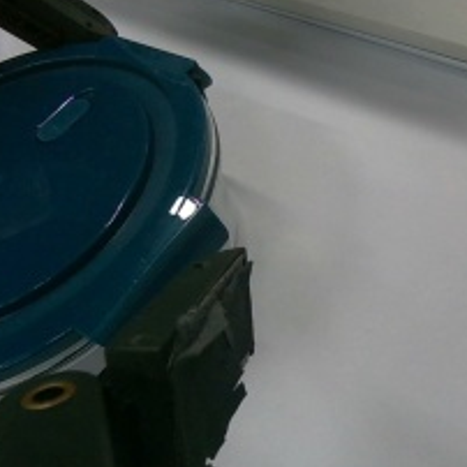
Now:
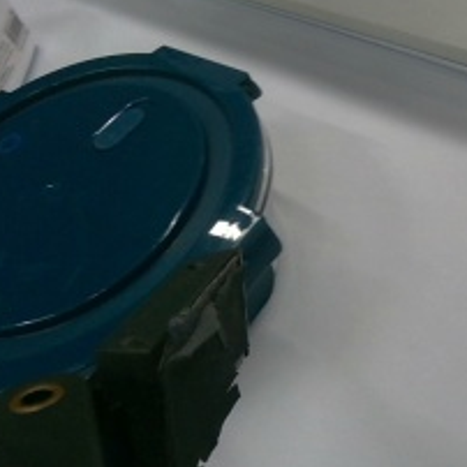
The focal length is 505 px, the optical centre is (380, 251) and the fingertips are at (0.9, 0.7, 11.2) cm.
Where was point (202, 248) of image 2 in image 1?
[146, 237]
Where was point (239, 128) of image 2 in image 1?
[184, 117]
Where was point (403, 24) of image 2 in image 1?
[361, 9]
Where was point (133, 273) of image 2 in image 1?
[76, 263]
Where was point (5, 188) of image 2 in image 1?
out of view
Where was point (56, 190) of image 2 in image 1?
out of view
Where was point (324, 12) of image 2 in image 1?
out of view
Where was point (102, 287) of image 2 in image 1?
[48, 276]
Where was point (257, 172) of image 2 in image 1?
[202, 160]
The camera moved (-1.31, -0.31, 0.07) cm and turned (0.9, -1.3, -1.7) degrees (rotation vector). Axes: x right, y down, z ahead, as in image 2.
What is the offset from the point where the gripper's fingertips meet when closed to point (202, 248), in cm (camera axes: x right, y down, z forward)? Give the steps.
In image 1: (146, 237)
Lens distortion: small
Corrected for the turn = (146, 237) rotated by (-0.9, 1.3, 1.7) degrees = (160, 238)
Disparity in x = 160 - 202 = -42 px
Pixels from centre = 160 - 380 = -220 px
Depth = (focal length · move right - pixels from centre · move ahead) / disparity = (505 · (-1.31) - (-220) · 0.07) / (-42) = (-661.55 - (-15.4)) / (-42) = -646.15 / (-42) = 15.4 cm
Right of the camera = (x - centre x) · depth / focal length = (202 - 380) · 15.4 / 505 = -5.4 cm
Down from the camera = (y - centre y) · depth / focal length = (248 - 251) · 15.4 / 505 = -0.1 cm
Offset = (right, down, depth) - fingertips = (-5.4, -0.1, 15.4) - (0.9, 0.7, 11.2) = (-6.3, -0.8, 4.2) cm
Between the fingers? no
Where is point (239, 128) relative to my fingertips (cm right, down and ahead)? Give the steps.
In image 1: (184, 117)
Lens distortion: small
Corrected for the turn = (184, 117) rotated by (-0.9, 1.3, 1.7) degrees = (202, 121)
Disparity in x = 202 - 239 = -37 px
Pixels from centre = 202 - 380 = -178 px
Depth = (focal length · move right - pixels from centre · move ahead) / disparity = (505 · (-1.31) - (-178) · 0.07) / (-37) = (-661.55 - (-12.46)) / (-37) = -649.09 / (-37) = 17.5 cm
Right of the camera = (x - centre x) · depth / focal length = (239 - 380) · 17.5 / 505 = -4.9 cm
Down from the camera = (y - centre y) · depth / focal length = (128 - 251) · 17.5 / 505 = -4.3 cm
Offset = (right, down, depth) - fingertips = (-4.9, -4.3, 17.5) - (0.9, 0.7, 11.2) = (-5.8, -5.0, 6.3) cm
Between the fingers? no
